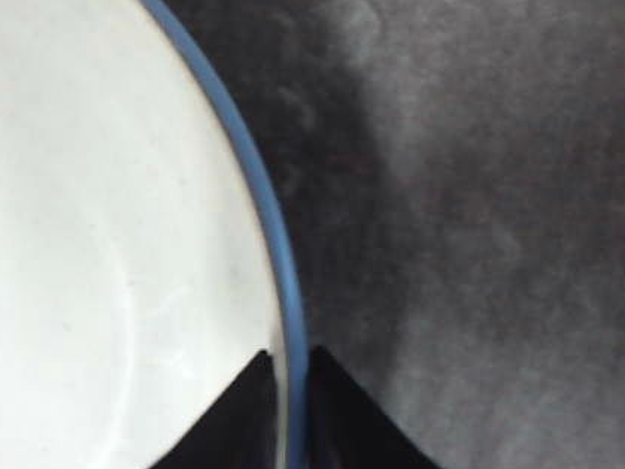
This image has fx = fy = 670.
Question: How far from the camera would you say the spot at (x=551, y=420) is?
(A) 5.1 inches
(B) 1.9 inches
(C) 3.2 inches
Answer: A

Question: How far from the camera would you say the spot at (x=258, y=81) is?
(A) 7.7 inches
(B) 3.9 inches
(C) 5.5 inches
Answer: C

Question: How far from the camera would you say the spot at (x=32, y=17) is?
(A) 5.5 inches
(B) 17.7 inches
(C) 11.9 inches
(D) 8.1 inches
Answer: A

